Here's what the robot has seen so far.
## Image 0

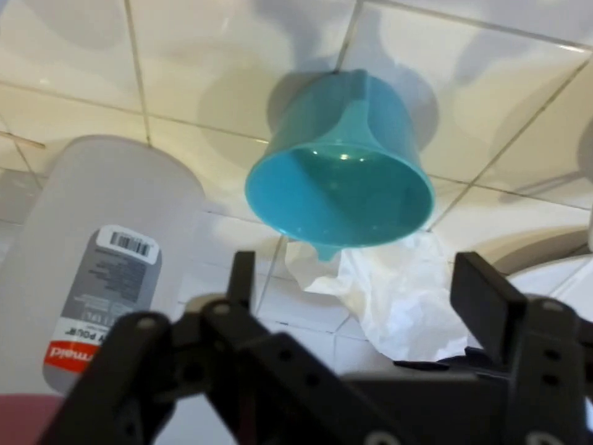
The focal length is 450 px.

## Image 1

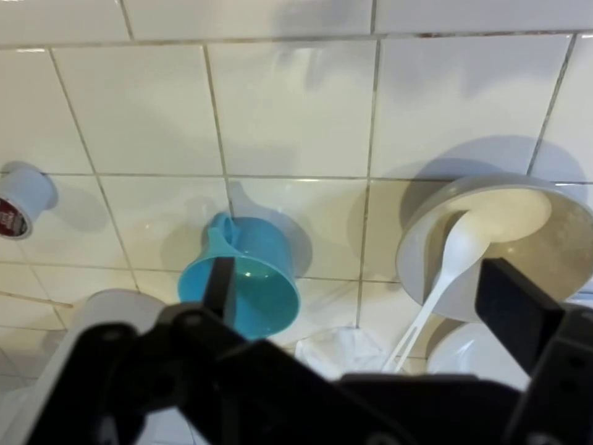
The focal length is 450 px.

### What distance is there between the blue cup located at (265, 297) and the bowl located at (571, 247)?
0.228 m

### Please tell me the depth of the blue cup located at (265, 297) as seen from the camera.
0.390 m

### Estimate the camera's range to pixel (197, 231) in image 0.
0.424 m

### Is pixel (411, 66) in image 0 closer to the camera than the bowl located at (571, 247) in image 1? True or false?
True

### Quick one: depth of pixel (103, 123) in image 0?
0.307 m

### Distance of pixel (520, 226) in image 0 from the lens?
0.343 m

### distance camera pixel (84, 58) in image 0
0.259 m

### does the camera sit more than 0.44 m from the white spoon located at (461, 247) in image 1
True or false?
False

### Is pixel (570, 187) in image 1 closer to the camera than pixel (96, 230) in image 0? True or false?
False

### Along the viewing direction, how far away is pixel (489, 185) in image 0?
0.308 m

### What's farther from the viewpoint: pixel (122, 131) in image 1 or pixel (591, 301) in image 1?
Pixel (591, 301) in image 1

